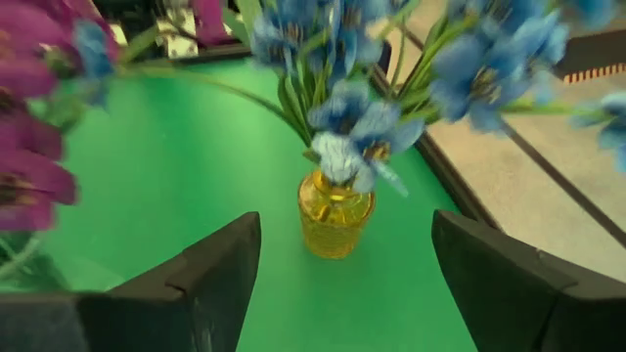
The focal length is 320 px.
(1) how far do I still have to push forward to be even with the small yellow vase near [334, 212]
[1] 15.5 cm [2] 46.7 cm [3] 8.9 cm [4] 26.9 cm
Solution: [1] 15.5 cm
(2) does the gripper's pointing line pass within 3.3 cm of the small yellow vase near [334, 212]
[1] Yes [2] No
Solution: [2] No
